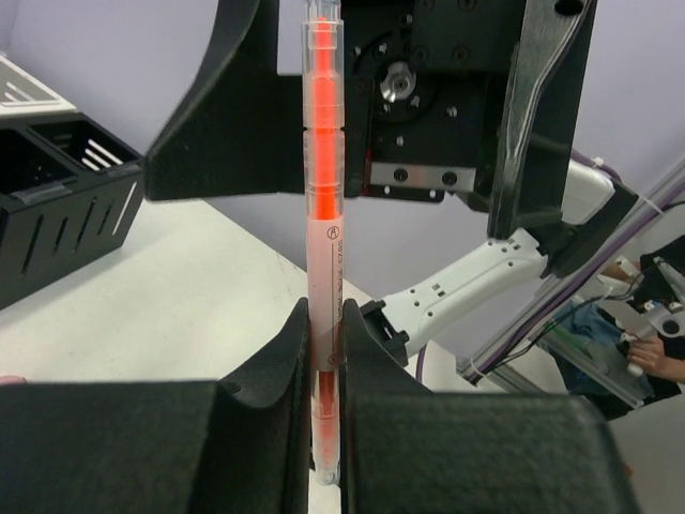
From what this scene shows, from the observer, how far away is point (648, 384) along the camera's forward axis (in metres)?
1.350

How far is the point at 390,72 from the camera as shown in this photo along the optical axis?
170 mm

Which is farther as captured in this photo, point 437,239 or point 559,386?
point 559,386

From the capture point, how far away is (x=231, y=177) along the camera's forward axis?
14.6 centimetres

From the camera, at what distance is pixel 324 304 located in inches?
4.56

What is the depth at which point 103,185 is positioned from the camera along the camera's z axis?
41.0 centimetres

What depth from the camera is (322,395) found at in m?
0.123

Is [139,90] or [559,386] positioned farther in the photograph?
[559,386]

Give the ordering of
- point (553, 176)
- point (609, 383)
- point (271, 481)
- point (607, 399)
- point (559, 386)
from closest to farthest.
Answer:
point (271, 481) < point (553, 176) < point (559, 386) < point (609, 383) < point (607, 399)

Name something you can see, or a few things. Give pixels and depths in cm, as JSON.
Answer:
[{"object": "thin orange pen", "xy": [323, 214], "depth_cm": 10.7}, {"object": "black container", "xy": [54, 203], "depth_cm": 35.8}]

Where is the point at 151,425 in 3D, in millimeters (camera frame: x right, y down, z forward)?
(-16, 13, 34)

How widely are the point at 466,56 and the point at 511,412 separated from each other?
151mm

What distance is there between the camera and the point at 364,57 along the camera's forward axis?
6.74 inches

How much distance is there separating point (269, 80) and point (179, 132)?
57 millimetres

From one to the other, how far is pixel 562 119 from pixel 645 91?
0.599 meters

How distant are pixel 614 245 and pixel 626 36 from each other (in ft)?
0.973

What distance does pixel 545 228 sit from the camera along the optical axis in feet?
1.575

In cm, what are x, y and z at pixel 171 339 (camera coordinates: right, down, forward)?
(-20.3, 9.1, 47.6)
